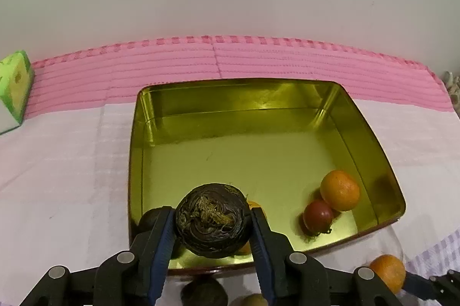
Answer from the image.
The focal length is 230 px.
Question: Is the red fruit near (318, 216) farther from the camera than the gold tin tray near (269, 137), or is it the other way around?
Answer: The gold tin tray is more distant.

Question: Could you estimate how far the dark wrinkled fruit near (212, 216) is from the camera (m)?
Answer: It's roughly 0.106 m from the lens.

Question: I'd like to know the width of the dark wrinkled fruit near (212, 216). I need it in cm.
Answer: It's about 3.7 cm across.

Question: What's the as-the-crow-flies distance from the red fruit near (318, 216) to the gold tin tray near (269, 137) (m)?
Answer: ~0.108 m

